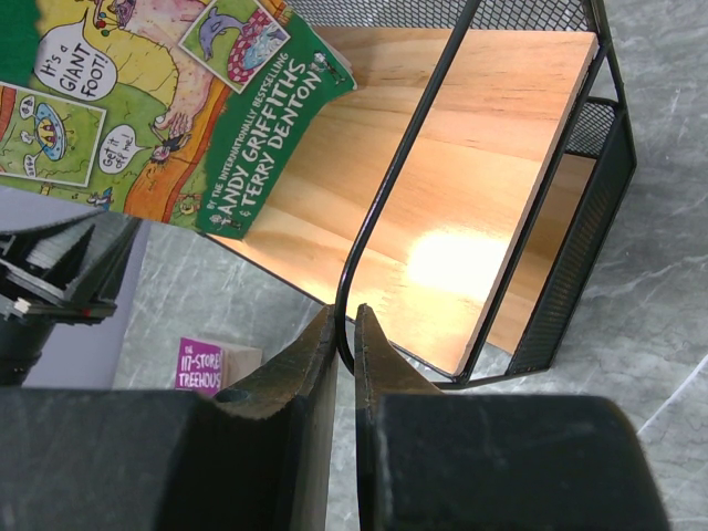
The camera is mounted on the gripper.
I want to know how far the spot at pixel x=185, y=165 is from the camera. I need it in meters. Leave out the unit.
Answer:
0.227
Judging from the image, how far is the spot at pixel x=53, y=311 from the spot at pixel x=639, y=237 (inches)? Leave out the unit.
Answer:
15.7
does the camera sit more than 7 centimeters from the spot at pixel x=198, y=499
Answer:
No
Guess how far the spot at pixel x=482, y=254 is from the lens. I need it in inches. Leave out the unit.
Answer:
7.2
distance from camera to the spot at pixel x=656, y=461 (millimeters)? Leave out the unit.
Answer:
273
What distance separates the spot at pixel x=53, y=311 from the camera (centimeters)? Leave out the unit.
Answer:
28.4
